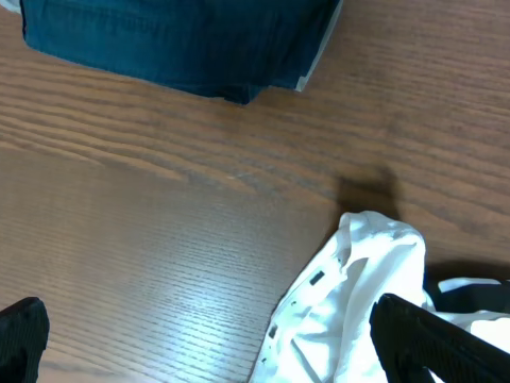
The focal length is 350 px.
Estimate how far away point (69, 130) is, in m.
0.311
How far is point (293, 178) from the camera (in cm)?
28.7
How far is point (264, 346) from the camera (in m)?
0.290
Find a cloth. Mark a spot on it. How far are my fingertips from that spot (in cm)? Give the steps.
Where the fingertips would meet: pixel (206, 314), depth ~ 9.5 cm
Cloth: pixel (215, 48), depth ~ 22.8 cm
Forward = object depth - fingertip depth = 22.8 - 9.5 = 13.3 cm
Right of the fingertips ~ 0.5 cm
Down from the fingertips ~ -12.9 cm
Distance = sqrt(forward**2 + right**2 + down**2) = sqrt(13.3**2 + 0.5**2 + (-12.9)**2) = 18.5 cm
